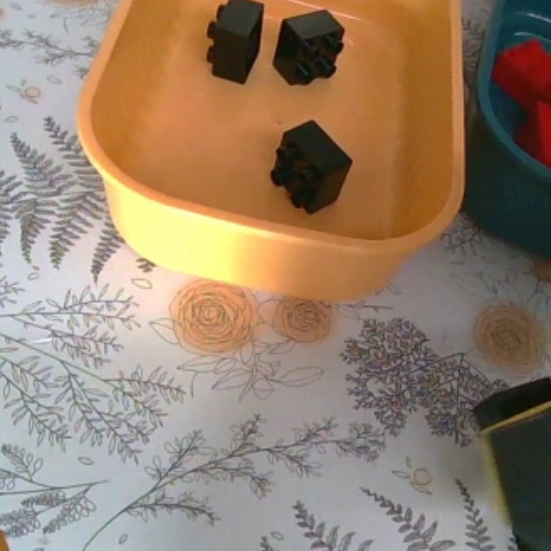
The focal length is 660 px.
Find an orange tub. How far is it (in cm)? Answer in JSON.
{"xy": [271, 229], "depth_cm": 24.7}
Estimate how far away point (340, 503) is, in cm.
26.9
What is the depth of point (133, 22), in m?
0.298
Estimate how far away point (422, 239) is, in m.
0.262
